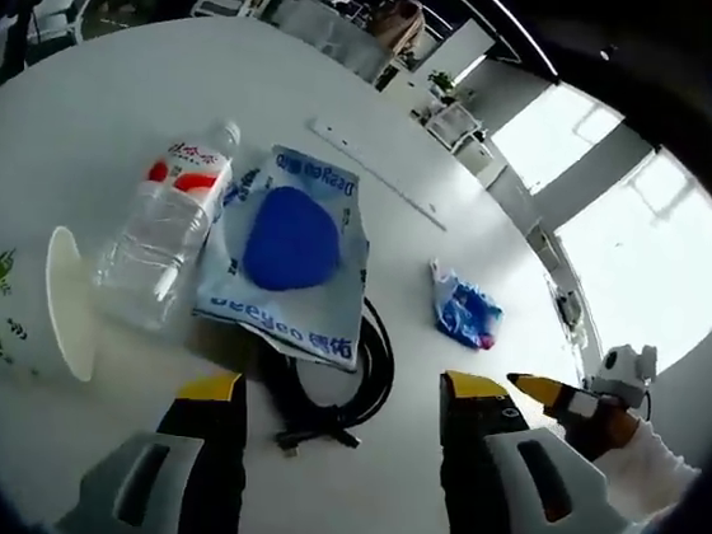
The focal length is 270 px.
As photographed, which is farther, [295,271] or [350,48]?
[350,48]

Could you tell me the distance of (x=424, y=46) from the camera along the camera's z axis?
4.12 metres

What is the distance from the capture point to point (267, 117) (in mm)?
297

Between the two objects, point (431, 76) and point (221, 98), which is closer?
point (221, 98)

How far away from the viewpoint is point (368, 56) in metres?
0.78

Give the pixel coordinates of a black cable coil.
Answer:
[333,383]

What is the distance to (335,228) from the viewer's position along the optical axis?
0.777 ft

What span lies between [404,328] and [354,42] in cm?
100.8

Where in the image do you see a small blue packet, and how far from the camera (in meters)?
(464,312), 0.331 meters

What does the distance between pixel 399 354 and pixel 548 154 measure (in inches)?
149.60

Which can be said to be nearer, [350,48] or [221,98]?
[221,98]

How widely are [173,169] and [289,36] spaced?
0.88 metres

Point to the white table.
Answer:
[82,122]

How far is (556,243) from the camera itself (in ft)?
7.09

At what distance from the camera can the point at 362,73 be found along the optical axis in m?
0.81

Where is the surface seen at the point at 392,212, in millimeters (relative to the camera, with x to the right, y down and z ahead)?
(50, -74, 364)

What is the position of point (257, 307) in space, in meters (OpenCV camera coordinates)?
(-0.057, 0.024, 0.148)

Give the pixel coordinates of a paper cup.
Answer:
[20,319]

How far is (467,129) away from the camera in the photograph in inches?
109.02

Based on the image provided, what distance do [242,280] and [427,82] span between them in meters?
3.85

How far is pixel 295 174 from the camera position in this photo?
255 millimetres

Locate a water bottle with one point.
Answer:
(167, 228)
